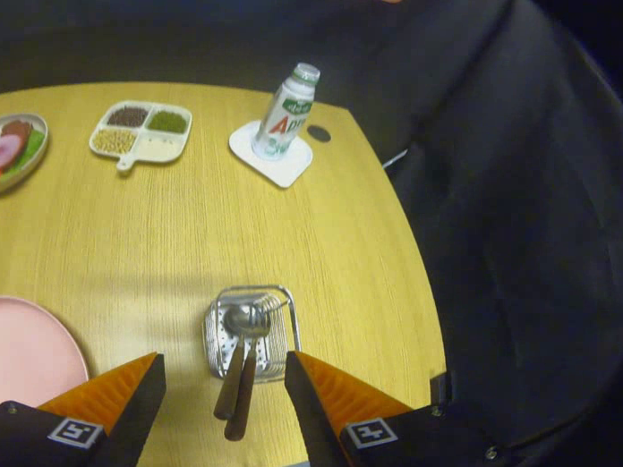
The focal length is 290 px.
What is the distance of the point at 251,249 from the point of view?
403 millimetres

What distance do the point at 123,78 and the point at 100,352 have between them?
646 mm

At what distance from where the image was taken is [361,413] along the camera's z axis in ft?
0.29

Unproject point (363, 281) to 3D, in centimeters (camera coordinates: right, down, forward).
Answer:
(8.7, 8.6, 46.5)

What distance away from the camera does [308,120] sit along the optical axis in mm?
665

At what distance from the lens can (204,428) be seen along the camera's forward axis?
9.68 inches

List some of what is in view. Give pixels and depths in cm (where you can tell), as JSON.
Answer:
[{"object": "wire holder", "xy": [280, 344]}, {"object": "bottle", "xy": [285, 111], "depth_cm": 41.2}, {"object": "pink plate", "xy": [10, 352], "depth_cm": 16.4}, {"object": "wooden tabletop", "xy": [153, 225], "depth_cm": 35.4}]

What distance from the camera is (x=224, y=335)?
289 millimetres

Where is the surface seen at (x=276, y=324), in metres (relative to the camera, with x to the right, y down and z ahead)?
(-0.040, 0.129, 0.348)

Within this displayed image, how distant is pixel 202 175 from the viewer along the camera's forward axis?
1.436 feet

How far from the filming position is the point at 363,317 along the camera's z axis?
16.84 inches

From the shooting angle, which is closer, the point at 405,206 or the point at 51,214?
the point at 51,214

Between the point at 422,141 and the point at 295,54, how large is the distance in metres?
0.42

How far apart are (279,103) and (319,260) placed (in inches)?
11.03

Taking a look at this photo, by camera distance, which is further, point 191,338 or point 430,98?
point 430,98

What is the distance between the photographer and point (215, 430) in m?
0.25

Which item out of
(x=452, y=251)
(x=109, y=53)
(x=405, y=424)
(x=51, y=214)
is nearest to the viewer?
(x=405, y=424)

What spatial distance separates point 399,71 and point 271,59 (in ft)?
1.06
